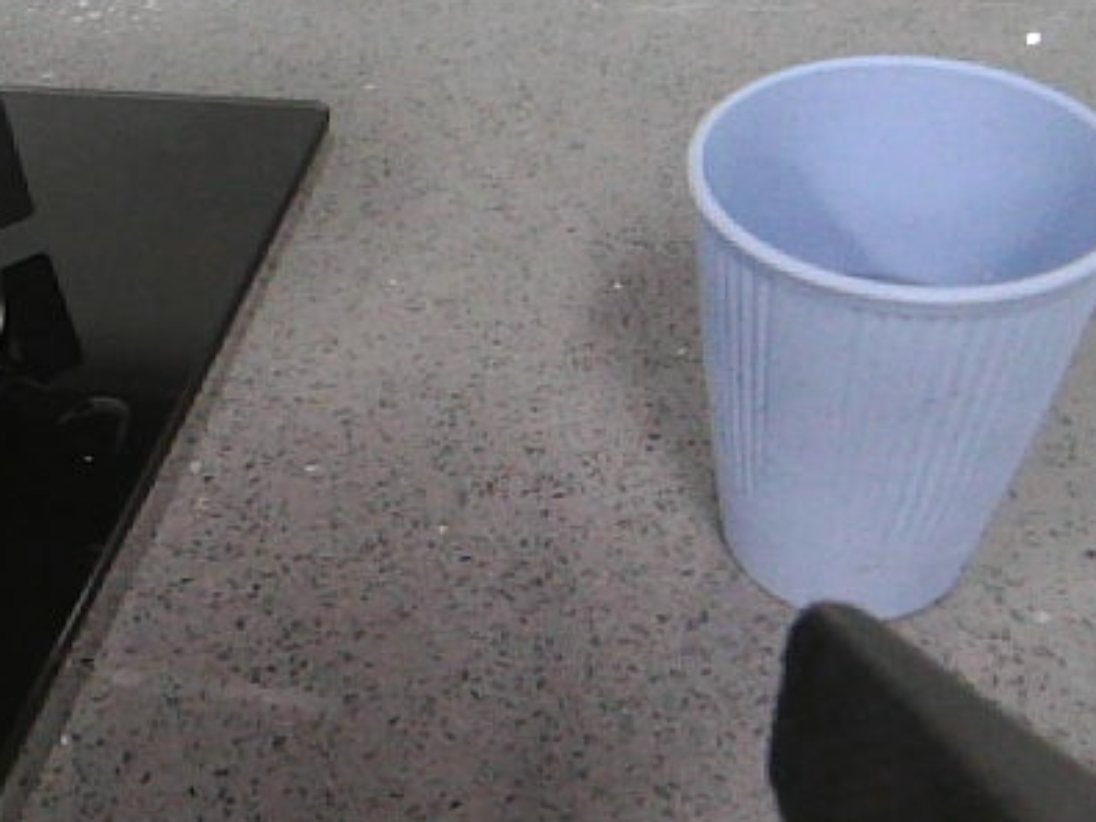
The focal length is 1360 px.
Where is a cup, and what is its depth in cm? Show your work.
Position in the image: (920, 220)
Edge pixels: (730, 550), (976, 63)
Size in pixels = √((976 - 730)² + (550 - 63)²) = 546 px
Actual size ≈ 11.9 cm
Distance from the camera = focal length × actual size / size in pixels = 1360 × 11.9 / 546 = 29.6 cm
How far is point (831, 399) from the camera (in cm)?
25.5
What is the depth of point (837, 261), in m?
0.30
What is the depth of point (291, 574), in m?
0.34
